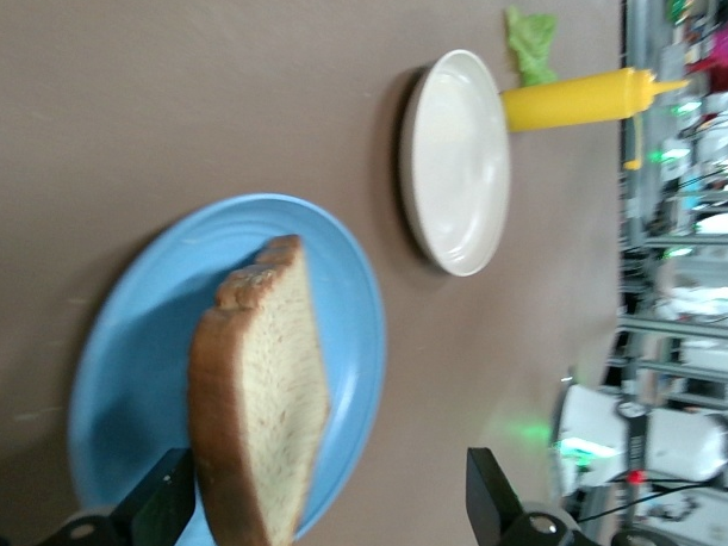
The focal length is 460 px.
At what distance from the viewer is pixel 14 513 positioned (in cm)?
17.8

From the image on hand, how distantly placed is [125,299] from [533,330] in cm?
64.5

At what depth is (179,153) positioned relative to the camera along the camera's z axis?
0.747ft

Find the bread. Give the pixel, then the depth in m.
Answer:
(263, 409), 0.173 m

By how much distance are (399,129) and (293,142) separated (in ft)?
0.407

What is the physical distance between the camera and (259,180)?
0.270m

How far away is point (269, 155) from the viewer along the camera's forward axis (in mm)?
275

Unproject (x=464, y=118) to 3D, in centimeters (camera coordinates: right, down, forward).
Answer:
(9.9, -15.3, 46.1)

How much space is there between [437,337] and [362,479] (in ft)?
0.513

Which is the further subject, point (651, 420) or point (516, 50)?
point (651, 420)

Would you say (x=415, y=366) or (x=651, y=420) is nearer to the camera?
(x=415, y=366)

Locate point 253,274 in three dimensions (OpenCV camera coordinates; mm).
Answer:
(-46, 1, 192)

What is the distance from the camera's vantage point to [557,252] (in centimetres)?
80.4

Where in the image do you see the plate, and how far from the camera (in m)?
[130,349], 0.201 m

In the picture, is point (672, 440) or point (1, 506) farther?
point (672, 440)

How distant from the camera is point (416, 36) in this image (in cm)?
39.6

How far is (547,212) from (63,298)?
27.64 inches

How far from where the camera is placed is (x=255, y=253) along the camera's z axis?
0.259m

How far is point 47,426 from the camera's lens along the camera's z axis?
0.608ft
